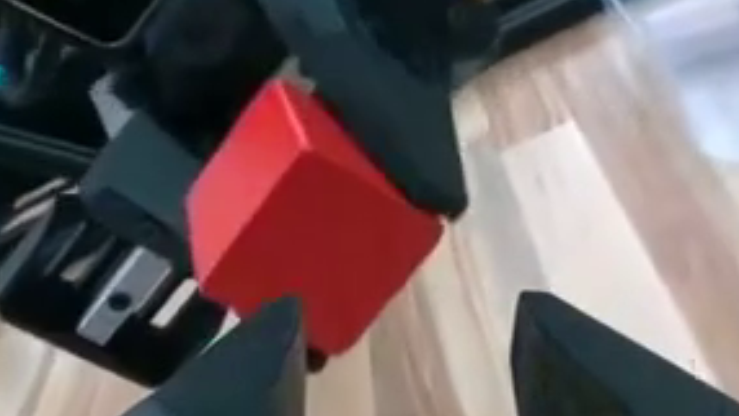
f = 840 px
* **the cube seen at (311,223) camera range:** 0.131 m
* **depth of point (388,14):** 0.177 m
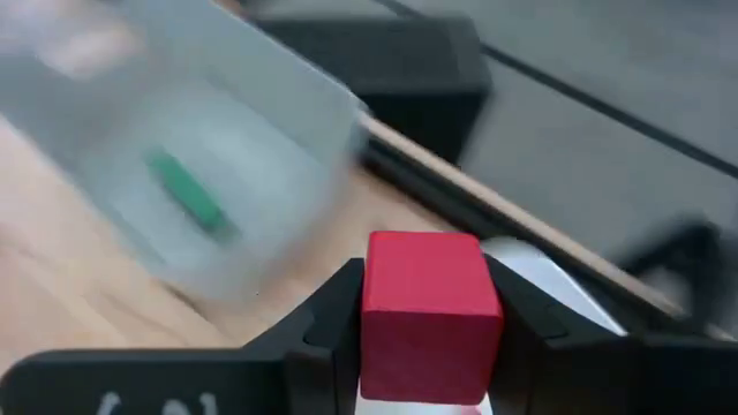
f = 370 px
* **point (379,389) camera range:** 0.081 m
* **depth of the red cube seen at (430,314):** 0.074 m
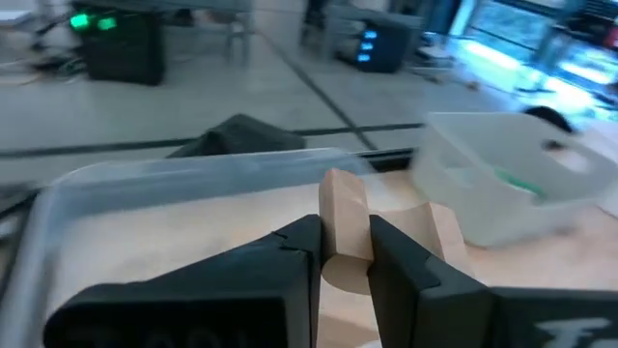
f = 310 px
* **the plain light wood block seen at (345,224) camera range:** 0.093 m
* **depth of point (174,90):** 2.237 m
